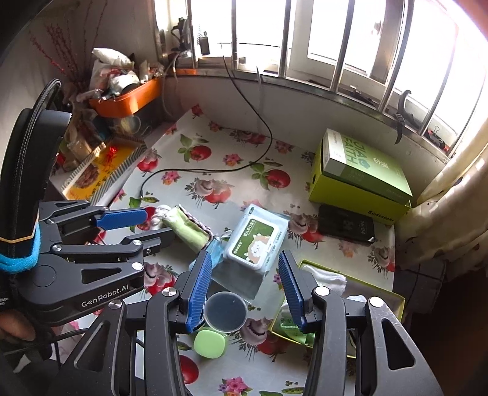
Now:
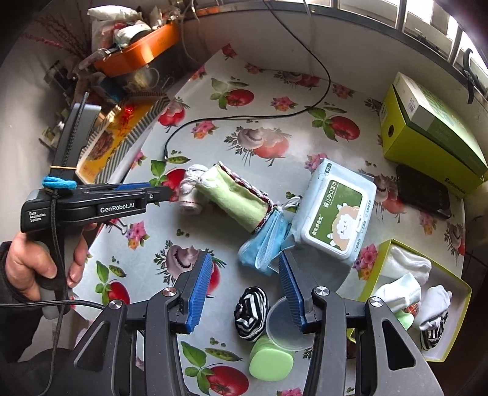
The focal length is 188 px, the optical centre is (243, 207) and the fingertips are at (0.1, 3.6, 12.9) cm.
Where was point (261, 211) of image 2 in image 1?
[204, 239]
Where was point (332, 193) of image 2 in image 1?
[250, 227]
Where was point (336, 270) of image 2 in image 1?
[252, 278]
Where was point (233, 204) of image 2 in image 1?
[186, 233]
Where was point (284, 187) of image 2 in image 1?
[224, 224]
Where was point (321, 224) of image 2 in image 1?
[241, 246]
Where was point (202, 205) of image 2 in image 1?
[166, 234]
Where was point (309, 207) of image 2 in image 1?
[234, 236]
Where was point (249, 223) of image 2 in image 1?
[196, 247]
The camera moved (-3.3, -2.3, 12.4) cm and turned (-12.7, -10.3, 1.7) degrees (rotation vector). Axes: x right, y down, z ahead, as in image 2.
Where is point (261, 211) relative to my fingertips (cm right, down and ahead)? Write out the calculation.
Match in image 1: (204, 239)
Lens distortion: small
Corrected for the turn = (204, 239) rotated by (12.7, 10.3, -1.7) degrees = (239, 197)
Shift in x = 239 - 261 = -22 px
Pixels from centre = 239 - 243 = -4 px
Depth = (focal length · move right - pixels from centre · move ahead) / shift = (188 · (-3.3) - (-4) · 12.4) / (-22) = (-620.4 - (-49.6)) / (-22) = -570.8 / (-22) = 25.9 cm
Right of the camera = (x - centre x) · depth / focal length = (261 - 243) · 25.9 / 188 = 2.5 cm
Down from the camera = (y - centre y) · depth / focal length = (211 - 207) · 25.9 / 188 = 0.6 cm
Offset = (right, down, depth) - fingertips = (2.5, 0.6, 25.9) - (0.1, 3.6, 12.9) = (2.4, -3.0, 13.0) cm
Between the fingers? no
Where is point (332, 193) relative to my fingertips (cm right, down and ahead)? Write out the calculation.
Match in image 1: (250, 227)
Lens distortion: too large to triangulate
Estimated depth ≈ 21.1 cm
Right of the camera ≈ 10.8 cm
Down from the camera ≈ -1.7 cm
Offset = (right, down, depth) - fingertips = (10.8, -1.7, 21.1) - (0.1, 3.6, 12.9) = (10.7, -5.3, 8.2) cm
Between the fingers? no
